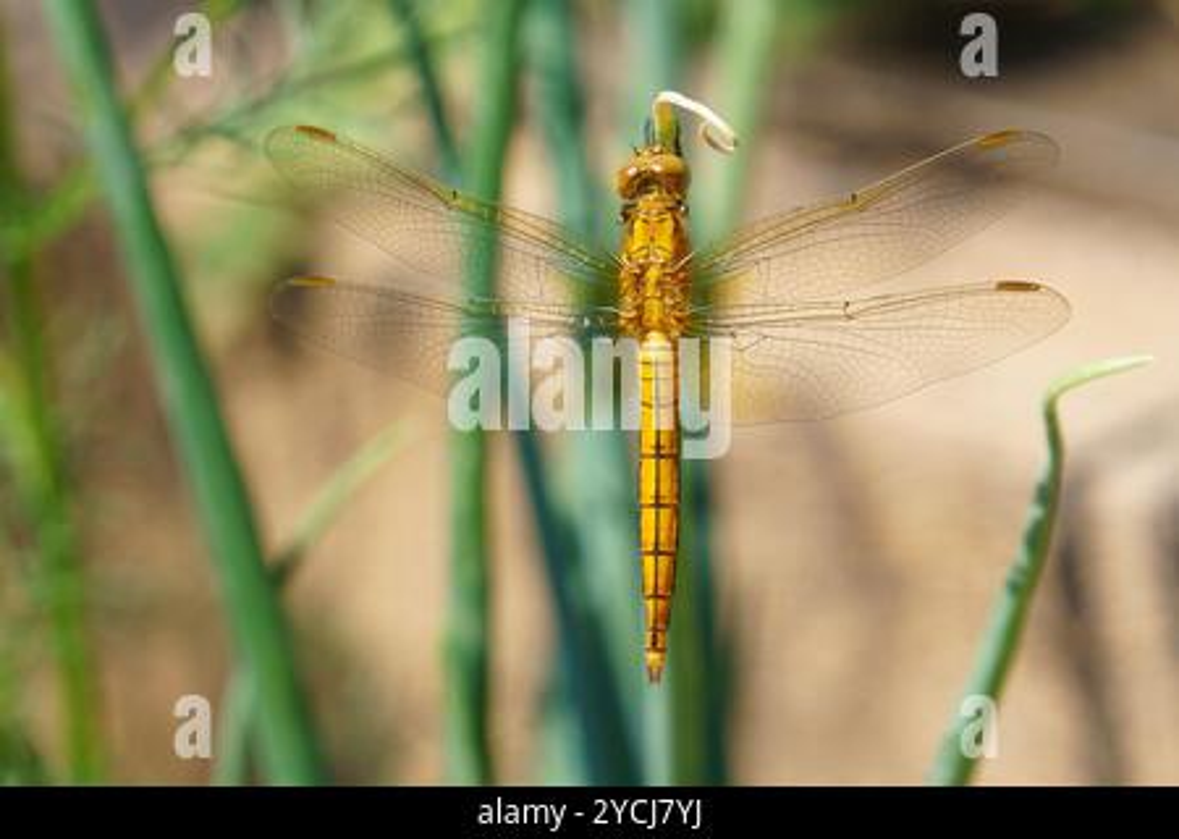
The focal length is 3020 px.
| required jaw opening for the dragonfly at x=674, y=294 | 64 millimeters |
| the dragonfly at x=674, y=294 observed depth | 238 millimeters |
